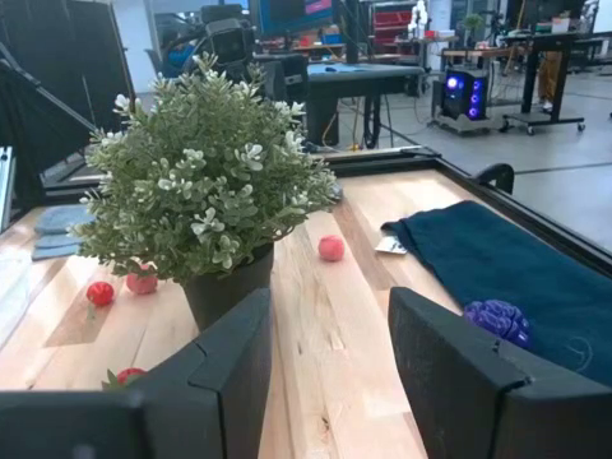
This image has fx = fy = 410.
Q1. which one is more distant point (139,198) or point (541,37)
Answer in JSON.
A1. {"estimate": "point (541,37)"}

Q2. Could you check which is nearer to the camera, point (338,323) or point (506,142)? Answer in JSON.
A2. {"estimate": "point (338,323)"}

Q3. what's the real distance point (608,163) to point (338,323)
Report lengths in millimeters. Answer in JSON.
A3. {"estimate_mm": 3725}

Q4. hey which is further back, point (608,163) or point (574,310)
Answer in JSON.
A4. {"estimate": "point (608,163)"}

Q5. How far into the scene is point (190,240), counting from the camera? Report lengths in millimeters. Answer in JSON.
A5. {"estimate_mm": 277}

Q6. Give an estimate of the distance between point (190,240) and point (541,37). Report lengths in millimeters. Answer in JSON.
A6. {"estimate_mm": 4696}

